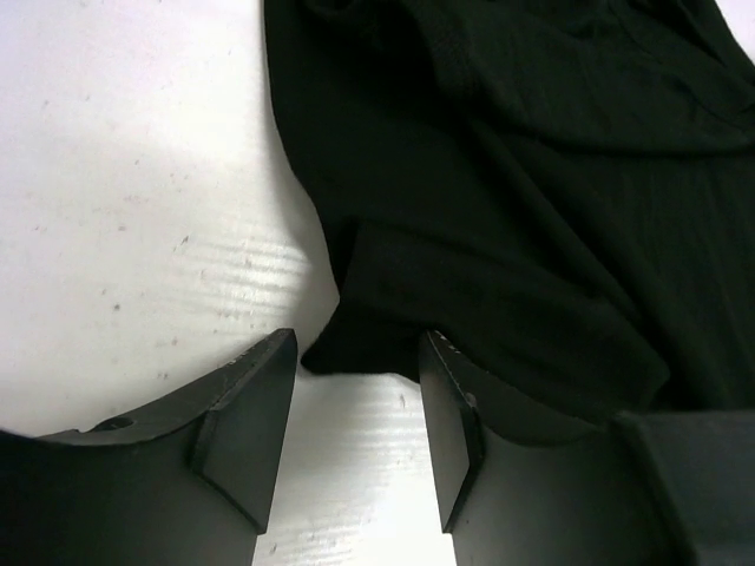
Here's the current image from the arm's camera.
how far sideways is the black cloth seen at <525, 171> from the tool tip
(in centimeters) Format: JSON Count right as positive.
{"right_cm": 7.3}
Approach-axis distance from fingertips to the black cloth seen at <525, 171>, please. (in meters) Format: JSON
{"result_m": 0.084}
